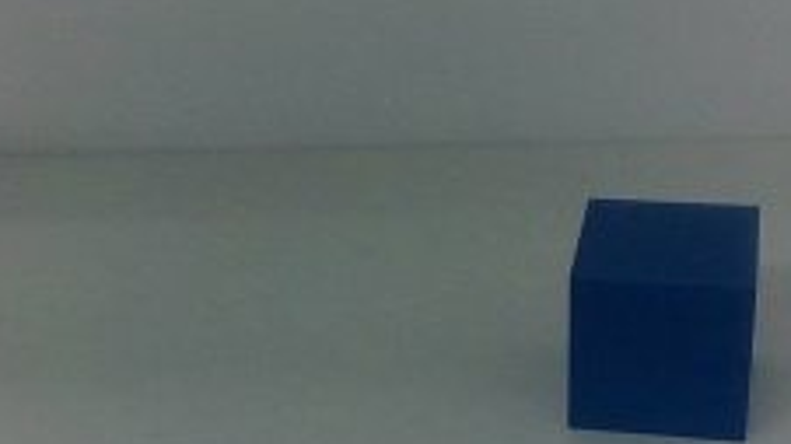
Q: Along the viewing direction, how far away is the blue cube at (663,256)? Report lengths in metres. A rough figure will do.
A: 0.44 m from the camera.
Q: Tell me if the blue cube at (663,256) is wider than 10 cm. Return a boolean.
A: false
